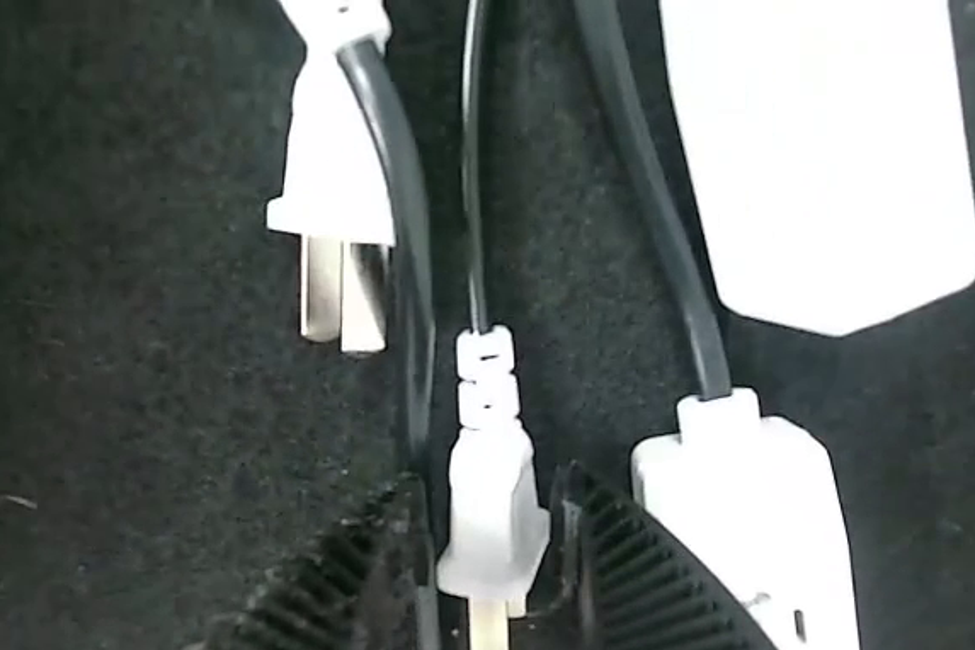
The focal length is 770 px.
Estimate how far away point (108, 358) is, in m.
0.124
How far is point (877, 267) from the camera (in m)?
0.092
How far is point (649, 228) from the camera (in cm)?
11.6
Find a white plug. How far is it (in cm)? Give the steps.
Pixel: (490, 560)
Edges: (451, 491), (537, 499)
Size in pixels = sqrt((537 - 451)^2 + (499 - 491)^2) = 86 px
True size: about 1.4 cm
Depth = focal length * true size / size in pixels = 770 * 1.4 / 86 = 12.5 cm
